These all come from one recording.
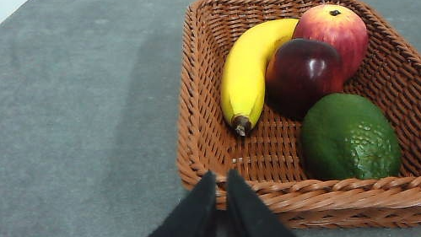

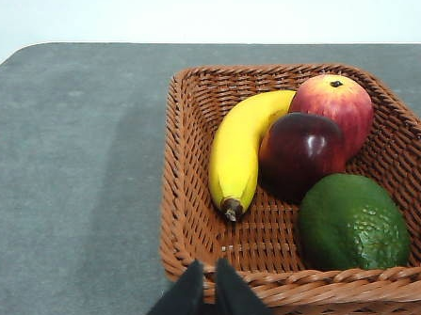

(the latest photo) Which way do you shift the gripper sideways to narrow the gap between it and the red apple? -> Right.
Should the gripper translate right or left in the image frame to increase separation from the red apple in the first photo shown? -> Left.
